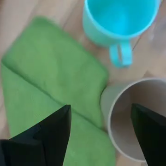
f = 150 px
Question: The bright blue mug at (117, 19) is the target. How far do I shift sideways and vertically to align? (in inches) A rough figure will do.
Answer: right by 2 inches, up by 3 inches

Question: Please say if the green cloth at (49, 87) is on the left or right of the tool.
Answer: left

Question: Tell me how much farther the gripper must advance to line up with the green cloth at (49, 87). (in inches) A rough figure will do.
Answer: 5 inches

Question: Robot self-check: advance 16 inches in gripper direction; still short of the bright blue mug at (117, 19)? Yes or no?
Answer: no

